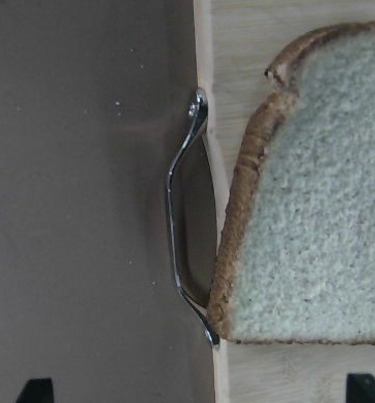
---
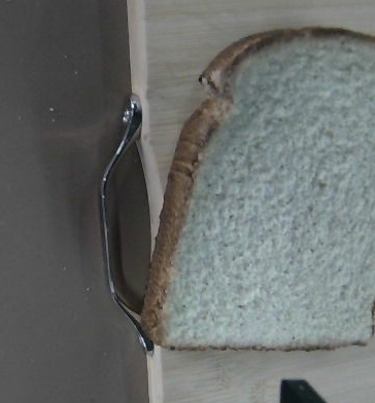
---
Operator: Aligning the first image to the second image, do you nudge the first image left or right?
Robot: Left
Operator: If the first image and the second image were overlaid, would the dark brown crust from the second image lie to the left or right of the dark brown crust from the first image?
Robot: Left
